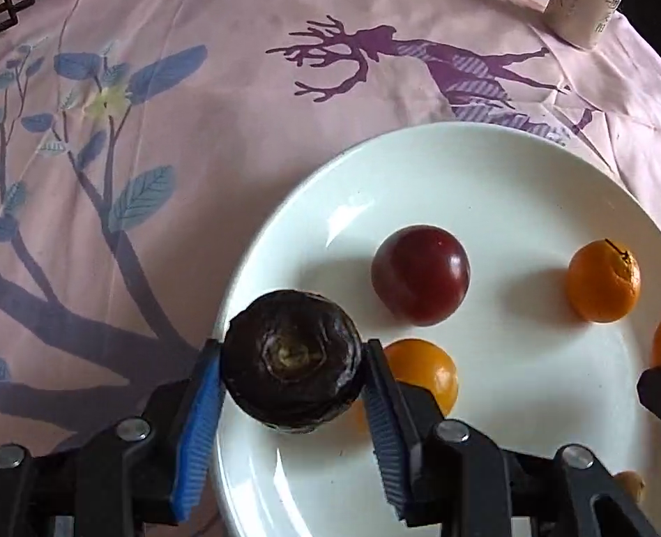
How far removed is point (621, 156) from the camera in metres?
0.259

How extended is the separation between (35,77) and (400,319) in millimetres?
289

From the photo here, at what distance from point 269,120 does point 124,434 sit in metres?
0.191

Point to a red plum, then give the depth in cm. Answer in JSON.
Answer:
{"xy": [422, 273], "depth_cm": 15.6}

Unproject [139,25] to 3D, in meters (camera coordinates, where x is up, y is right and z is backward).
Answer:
(0.184, -0.142, -0.265)

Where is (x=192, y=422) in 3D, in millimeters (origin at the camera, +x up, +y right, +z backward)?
(-31, -27, -78)

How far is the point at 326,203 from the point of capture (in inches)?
6.97

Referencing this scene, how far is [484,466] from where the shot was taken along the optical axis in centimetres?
6.6

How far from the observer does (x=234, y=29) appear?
0.877 ft

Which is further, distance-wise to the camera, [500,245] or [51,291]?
[500,245]

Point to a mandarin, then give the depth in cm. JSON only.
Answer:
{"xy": [604, 280], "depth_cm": 16.9}

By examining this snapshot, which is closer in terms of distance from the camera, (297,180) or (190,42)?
(297,180)

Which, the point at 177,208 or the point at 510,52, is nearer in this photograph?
the point at 177,208

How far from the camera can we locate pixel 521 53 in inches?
11.84

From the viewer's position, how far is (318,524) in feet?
0.447

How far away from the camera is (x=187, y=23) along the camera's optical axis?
26.9cm

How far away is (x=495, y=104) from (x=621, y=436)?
0.700 feet

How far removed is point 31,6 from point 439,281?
1.351 ft

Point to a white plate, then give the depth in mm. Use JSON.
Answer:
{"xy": [466, 188], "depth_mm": 206}

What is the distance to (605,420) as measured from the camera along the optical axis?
0.171 metres
